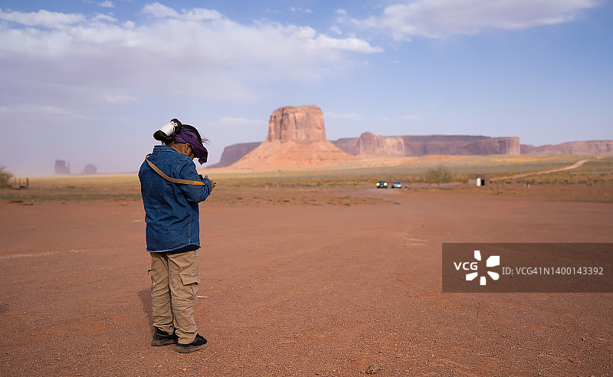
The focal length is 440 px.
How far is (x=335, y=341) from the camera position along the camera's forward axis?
14.1 feet

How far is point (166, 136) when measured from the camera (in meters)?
3.98

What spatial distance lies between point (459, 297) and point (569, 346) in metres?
1.91

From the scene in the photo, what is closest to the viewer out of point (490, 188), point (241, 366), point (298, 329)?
point (241, 366)

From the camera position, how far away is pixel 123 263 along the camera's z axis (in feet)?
28.2

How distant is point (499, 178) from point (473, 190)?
1264 inches

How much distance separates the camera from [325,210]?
23422 mm

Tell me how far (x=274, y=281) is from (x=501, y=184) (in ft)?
184

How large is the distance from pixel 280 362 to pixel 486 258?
6.52 meters

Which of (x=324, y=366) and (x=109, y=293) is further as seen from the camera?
(x=109, y=293)

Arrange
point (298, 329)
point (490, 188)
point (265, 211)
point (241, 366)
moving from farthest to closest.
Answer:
point (490, 188), point (265, 211), point (298, 329), point (241, 366)

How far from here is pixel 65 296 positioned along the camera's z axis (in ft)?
19.8

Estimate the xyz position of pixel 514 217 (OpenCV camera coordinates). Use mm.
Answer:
(8781, 1213, 18609)

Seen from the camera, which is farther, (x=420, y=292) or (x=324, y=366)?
(x=420, y=292)

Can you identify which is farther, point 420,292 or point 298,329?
point 420,292

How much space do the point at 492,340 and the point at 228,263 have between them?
546 cm

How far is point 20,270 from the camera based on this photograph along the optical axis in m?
7.92

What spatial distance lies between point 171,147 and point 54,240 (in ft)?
32.2

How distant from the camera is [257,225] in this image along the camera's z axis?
16.2 meters

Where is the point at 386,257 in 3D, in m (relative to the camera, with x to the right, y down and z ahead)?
(1.65, 1.43, 9.07)

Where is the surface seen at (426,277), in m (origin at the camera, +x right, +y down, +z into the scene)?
(1.97, 1.46, 7.23)

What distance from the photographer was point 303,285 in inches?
262

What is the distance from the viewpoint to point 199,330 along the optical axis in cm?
463
